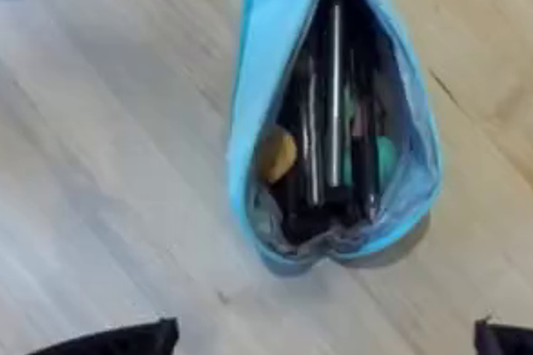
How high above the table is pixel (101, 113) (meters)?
approximately 0.000 m
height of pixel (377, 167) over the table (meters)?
approximately 0.041 m
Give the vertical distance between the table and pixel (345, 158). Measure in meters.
approximately 0.032 m
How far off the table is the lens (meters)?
approximately 0.439 m
